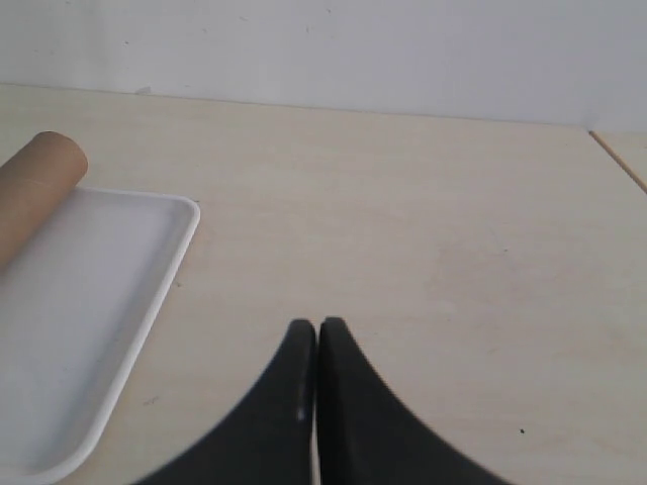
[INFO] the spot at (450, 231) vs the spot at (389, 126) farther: spot at (389, 126)
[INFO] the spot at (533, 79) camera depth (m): 0.632
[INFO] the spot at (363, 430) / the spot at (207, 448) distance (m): 0.022
